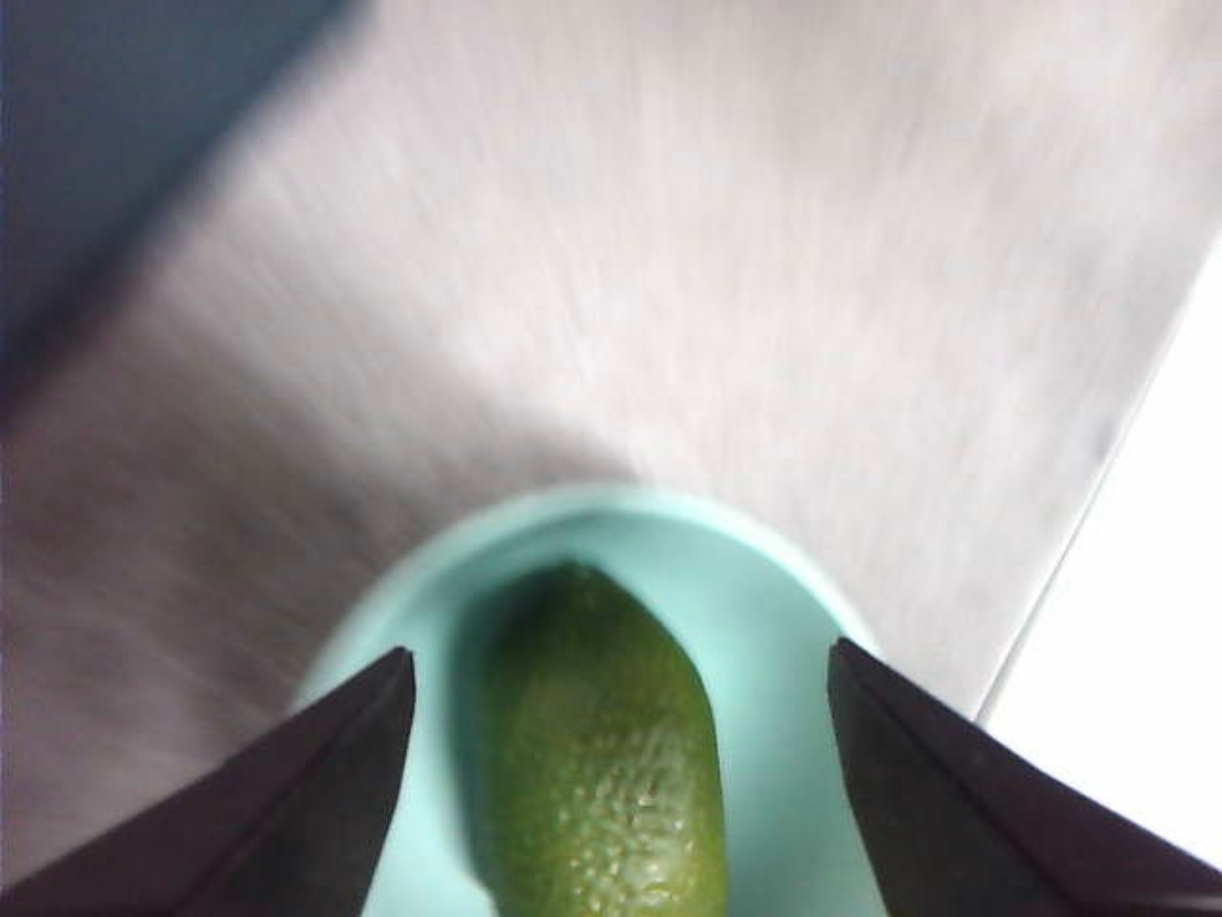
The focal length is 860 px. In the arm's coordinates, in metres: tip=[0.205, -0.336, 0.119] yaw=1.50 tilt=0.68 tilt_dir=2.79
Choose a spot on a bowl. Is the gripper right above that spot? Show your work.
Bowl: at (745, 602)
Spot straight below the gripper: (575, 683)
Error right in the picture ≈ 0.039 m
Error up in the picture ≈ 0.018 m
Picture right, in the arm's axes = (cos(yaw), sin(yaw)) = (cos(1.50), sin(1.50)) = (0.071, 0.997)
Picture up, in the arm's axes = (-sin(yaw), cos(yaw)) = (-0.997, 0.071)
Move = error right · picture right + error up · picture up = 0.039 · (0.071, 0.997) + 0.018 · (-0.997, 0.071) = (-0.015, 0.040) m
New position = tip + move = (0.205, -0.336) + (-0.015, 0.040) = (0.190, -0.296) m
Distance to move = √((-0.015)² + 0.040²) = 0.043 m
Lined up (within 0.02 m)? 0.043 ≥ 0.02, so no
